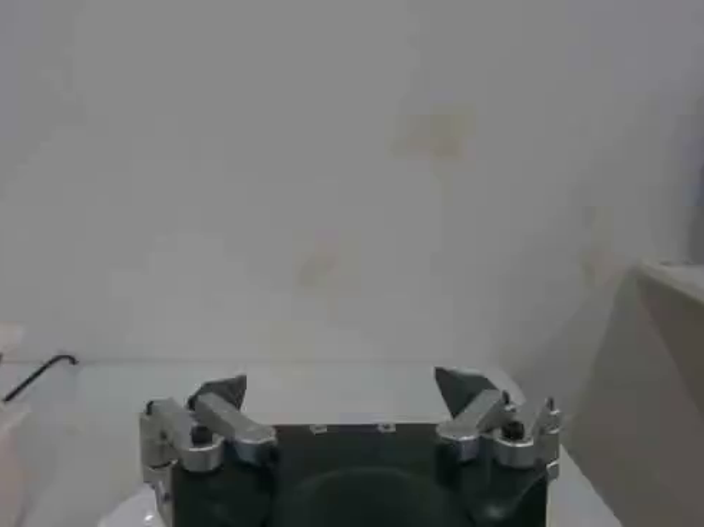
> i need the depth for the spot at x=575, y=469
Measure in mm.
489 mm
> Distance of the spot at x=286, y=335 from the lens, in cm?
66.5 cm
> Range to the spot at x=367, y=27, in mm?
568 mm
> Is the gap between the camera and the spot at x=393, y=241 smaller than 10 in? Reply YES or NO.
NO
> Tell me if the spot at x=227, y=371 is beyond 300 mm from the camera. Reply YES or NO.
YES
